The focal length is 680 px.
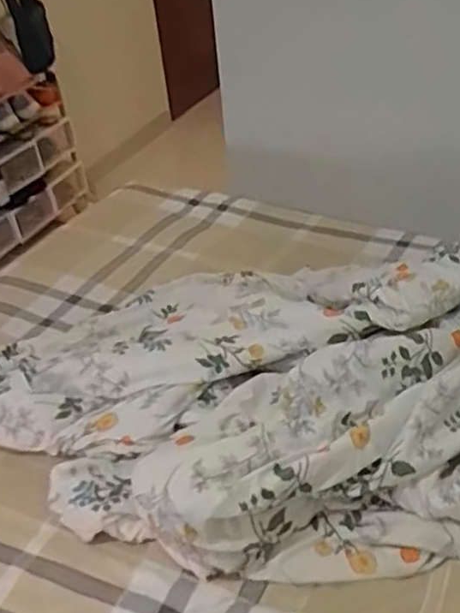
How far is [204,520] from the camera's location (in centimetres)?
90.7

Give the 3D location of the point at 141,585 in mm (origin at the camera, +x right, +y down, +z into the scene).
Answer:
(-133, 420, 1002)

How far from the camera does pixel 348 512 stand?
3.367 feet

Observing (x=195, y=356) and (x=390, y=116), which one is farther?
(x=390, y=116)

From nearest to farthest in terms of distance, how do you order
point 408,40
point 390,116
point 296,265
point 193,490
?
1. point 193,490
2. point 296,265
3. point 408,40
4. point 390,116

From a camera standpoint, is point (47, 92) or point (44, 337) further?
point (47, 92)

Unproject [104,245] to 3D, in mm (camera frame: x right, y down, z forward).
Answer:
(-314, -151, 1753)

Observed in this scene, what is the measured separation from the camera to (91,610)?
97.5 cm

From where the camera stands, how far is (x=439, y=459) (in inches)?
39.30

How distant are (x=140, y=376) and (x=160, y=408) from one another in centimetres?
9.2

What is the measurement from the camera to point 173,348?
48.65 inches

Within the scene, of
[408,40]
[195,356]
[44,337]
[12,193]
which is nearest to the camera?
[195,356]

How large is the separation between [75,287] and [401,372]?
2.966 ft

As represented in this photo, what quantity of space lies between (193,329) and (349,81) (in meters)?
1.117

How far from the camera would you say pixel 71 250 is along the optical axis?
173.4 cm

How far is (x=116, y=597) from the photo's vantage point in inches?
39.00

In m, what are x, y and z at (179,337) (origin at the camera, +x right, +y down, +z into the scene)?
(-0.092, 0.059, 1.261)

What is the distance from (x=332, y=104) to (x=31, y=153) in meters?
0.986

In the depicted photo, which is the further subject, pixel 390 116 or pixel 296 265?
pixel 390 116

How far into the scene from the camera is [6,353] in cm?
141.4

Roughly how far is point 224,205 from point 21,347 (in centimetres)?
69.9

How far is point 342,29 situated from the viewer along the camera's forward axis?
6.302 ft

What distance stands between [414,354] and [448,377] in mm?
82
